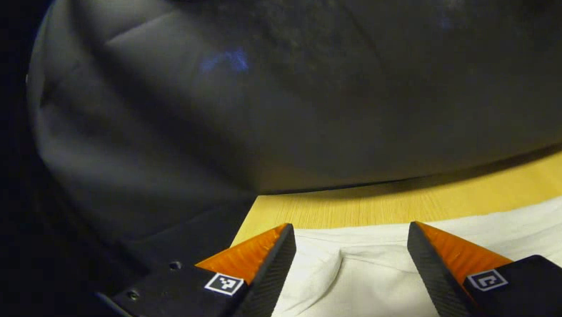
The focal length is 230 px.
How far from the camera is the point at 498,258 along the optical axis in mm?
65

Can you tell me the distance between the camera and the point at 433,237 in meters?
0.105

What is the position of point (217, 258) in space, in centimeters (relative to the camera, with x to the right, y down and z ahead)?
(-3.9, 6.2, 11.3)

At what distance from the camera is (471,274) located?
0.209ft

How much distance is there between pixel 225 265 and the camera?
0.107m

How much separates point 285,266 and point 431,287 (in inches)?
3.39

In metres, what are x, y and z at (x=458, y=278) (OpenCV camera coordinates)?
(0.070, 0.066, 0.065)

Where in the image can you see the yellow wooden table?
(465,194)

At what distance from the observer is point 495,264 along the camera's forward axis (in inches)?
2.43

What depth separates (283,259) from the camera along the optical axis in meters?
0.128

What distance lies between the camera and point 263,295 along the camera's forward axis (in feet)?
0.312

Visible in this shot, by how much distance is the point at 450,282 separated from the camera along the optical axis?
6.6 cm
